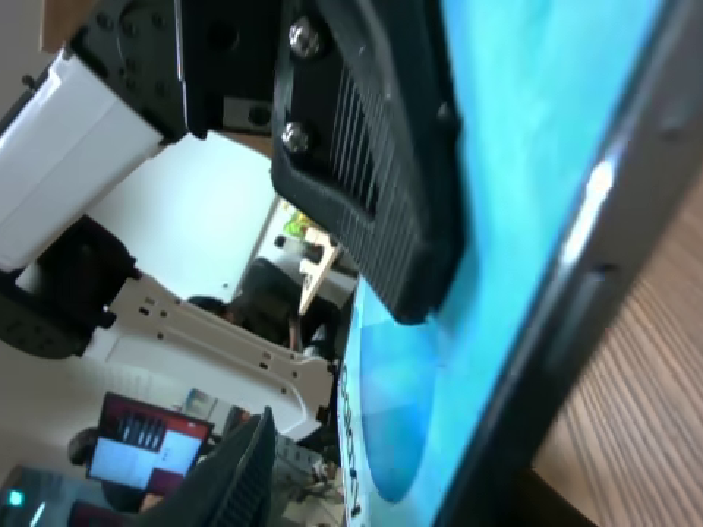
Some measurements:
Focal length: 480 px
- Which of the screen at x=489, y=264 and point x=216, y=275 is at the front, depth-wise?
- Looking at the screen at x=489, y=264 and point x=216, y=275, the camera sits closer to the screen at x=489, y=264.
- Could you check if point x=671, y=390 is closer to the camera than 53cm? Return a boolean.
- True
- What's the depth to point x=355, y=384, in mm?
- In this image, the depth of point x=355, y=384 is roughly 111mm.
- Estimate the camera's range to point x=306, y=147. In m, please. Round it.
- In camera coordinates, point x=306, y=147 has a depth of 0.10m.
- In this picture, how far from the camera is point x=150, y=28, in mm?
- The distance between the lens and point x=150, y=28 is 183mm.
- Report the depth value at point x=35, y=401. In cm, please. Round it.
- In camera coordinates, point x=35, y=401 has a depth of 321cm.
